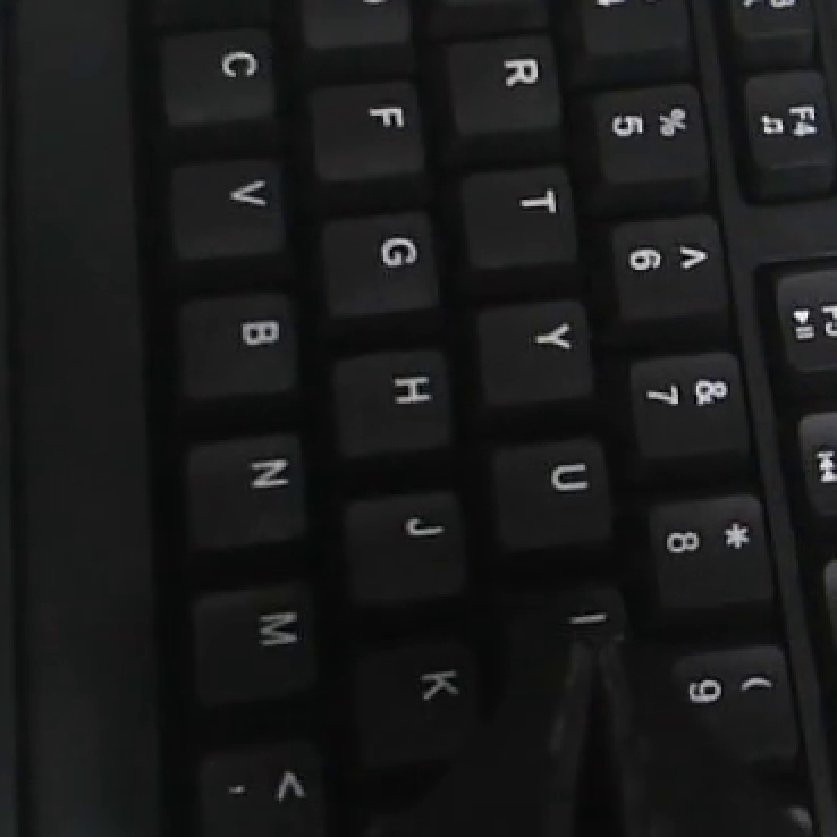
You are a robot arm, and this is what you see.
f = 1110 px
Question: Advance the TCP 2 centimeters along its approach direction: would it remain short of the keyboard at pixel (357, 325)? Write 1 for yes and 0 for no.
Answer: 1

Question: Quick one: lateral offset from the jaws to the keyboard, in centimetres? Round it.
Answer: left by 3 centimeters

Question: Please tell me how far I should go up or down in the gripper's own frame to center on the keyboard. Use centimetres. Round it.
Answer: up by 4 centimeters

